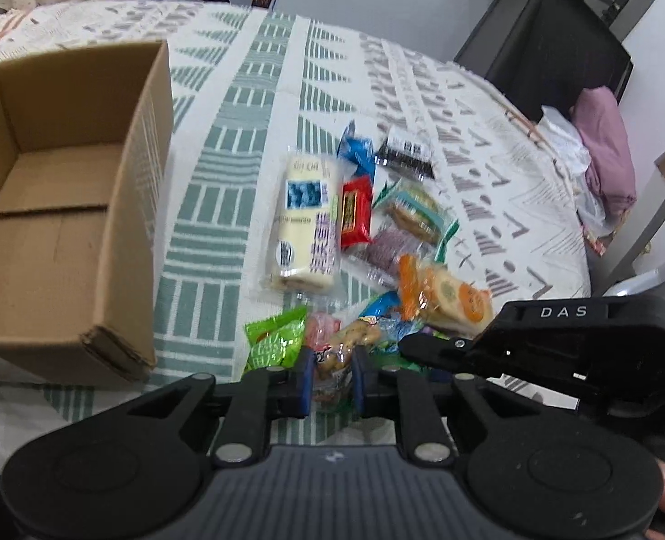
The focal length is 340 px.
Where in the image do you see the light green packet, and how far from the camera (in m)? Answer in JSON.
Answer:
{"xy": [274, 342], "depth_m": 0.179}

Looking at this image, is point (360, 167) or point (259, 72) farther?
point (259, 72)

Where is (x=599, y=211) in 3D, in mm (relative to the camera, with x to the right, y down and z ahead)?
(604, -134, 580)

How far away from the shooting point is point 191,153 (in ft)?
0.837

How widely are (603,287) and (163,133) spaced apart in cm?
66.1

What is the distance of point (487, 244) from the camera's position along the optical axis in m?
0.320

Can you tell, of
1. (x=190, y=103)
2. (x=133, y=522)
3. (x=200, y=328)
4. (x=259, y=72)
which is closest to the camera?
(x=133, y=522)

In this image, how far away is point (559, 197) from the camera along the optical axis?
39.8 cm

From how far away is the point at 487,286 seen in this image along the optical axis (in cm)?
28.9

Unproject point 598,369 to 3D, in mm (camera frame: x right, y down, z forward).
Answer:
(107, 40, 100)

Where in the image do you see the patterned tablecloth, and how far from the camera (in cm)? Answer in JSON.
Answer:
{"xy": [256, 120], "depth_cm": 30.4}

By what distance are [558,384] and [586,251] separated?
21.00 inches

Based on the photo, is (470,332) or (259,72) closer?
(470,332)

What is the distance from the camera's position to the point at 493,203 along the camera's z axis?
36.8 centimetres

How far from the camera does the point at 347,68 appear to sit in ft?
1.426

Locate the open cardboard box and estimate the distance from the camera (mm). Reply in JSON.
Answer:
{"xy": [60, 206], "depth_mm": 179}

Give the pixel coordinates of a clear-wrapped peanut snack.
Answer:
[342, 347]

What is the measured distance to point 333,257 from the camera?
8.61 inches

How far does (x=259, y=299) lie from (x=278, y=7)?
1.578 m

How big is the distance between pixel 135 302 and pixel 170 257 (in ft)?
0.278

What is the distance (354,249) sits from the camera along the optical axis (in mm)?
252
